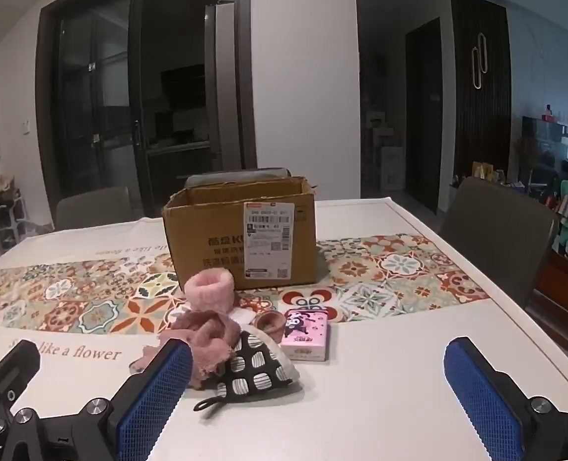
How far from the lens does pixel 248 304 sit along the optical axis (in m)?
0.449

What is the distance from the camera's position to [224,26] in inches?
61.10

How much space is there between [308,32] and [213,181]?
3.527ft

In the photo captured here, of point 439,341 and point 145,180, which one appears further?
point 145,180

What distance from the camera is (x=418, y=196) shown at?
334.0 cm

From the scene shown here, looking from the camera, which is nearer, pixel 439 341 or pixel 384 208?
pixel 439 341

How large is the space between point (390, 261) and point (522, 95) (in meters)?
2.974

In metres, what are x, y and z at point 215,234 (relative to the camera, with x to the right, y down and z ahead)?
(-0.102, 0.005, 0.449)

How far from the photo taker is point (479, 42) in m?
1.910

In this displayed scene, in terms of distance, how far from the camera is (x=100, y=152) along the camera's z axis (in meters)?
1.729

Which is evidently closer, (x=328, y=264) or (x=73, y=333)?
(x=73, y=333)

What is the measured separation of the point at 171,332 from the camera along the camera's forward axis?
0.306 m

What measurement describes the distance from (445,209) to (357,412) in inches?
112.51

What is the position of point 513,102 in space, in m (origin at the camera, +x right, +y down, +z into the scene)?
(2.139, -1.289, 2.142)

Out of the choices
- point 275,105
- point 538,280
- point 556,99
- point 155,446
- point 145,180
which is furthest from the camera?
point 556,99

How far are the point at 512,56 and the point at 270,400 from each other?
131.50 inches

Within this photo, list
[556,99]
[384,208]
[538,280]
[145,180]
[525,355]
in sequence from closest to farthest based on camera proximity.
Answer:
[525,355] < [538,280] < [384,208] < [145,180] < [556,99]

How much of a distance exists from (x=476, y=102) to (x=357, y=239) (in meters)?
2.468

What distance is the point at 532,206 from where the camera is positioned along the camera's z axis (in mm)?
434

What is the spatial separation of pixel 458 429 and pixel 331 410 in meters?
0.130

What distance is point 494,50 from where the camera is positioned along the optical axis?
1.960 metres

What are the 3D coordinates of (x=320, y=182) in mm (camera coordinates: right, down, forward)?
(204, -272, 1721)

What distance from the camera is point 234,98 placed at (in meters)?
1.645
